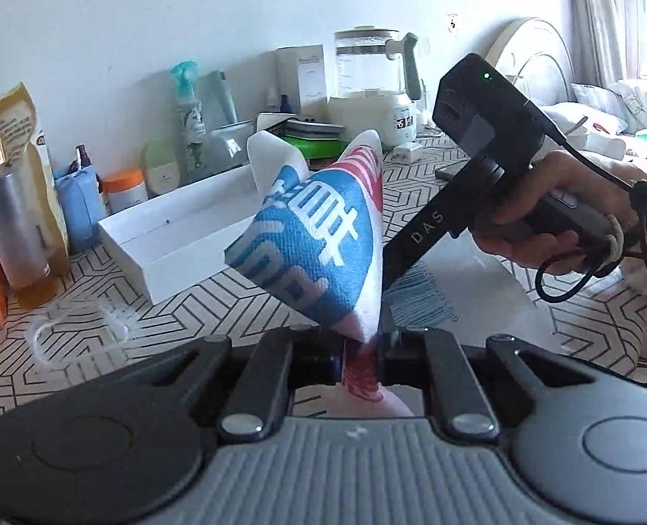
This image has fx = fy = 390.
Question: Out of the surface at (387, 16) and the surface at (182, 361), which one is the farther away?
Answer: The surface at (387, 16).

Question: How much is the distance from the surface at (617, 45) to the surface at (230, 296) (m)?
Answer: Approximately 2.873 m.

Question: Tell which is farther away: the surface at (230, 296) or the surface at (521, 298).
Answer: The surface at (230, 296).

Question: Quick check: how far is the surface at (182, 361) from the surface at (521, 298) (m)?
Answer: Approximately 0.280 m.

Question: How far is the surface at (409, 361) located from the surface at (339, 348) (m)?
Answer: Approximately 0.019 m.

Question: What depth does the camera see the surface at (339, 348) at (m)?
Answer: Approximately 0.101 m.

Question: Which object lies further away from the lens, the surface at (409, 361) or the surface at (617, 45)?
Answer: The surface at (617, 45).

